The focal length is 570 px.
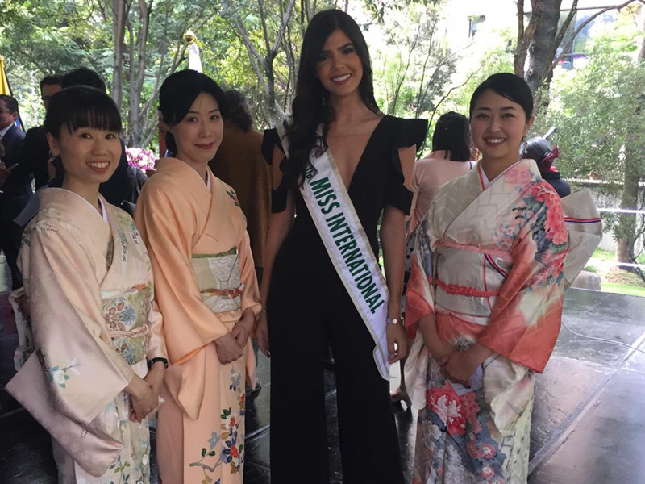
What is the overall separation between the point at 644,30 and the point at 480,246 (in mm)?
8888

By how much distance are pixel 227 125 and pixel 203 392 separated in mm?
1704

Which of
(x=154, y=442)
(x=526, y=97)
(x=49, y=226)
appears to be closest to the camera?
(x=49, y=226)

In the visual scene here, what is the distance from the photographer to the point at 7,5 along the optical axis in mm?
7996

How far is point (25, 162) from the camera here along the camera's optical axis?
10.8 feet

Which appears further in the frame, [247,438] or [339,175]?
[247,438]

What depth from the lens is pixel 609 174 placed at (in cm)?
765

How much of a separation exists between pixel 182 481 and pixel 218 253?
0.75 metres

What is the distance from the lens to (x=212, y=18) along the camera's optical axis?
8141mm

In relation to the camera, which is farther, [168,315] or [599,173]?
[599,173]

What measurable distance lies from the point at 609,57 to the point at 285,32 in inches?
192

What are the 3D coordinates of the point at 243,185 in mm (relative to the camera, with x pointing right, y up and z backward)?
(-437, 316, -3154)

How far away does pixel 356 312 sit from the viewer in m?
1.79

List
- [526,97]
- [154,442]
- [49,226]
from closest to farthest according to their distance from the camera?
[49,226] → [526,97] → [154,442]

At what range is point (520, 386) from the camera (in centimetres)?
174

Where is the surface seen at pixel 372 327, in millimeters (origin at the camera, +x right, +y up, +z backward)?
(157, -272, -1794)

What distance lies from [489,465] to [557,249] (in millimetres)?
700

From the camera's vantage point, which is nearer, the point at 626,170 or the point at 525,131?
the point at 525,131

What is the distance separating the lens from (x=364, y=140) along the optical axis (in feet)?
5.94

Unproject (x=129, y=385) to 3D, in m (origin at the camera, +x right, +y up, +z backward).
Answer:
(-0.53, -0.39, -1.56)

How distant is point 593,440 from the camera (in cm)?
289

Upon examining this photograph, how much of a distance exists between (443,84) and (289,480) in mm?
11755

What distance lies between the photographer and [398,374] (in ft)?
11.8
